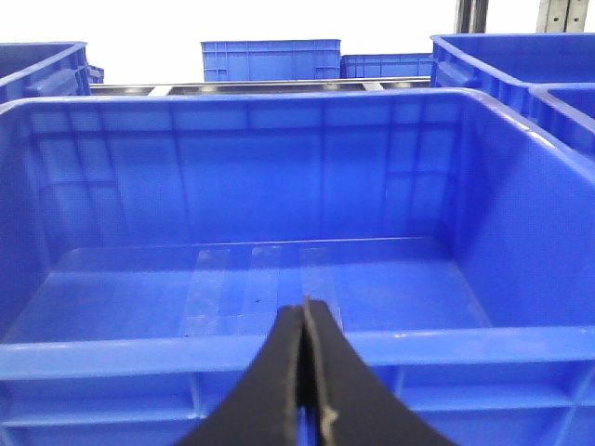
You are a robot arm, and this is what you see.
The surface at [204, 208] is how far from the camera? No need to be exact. approx. 18 in
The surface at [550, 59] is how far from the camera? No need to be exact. approx. 26 in
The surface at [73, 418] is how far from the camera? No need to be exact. approx. 6 in
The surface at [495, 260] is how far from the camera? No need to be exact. approx. 14 in
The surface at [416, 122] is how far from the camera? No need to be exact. approx. 16 in
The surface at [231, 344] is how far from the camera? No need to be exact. approx. 6 in
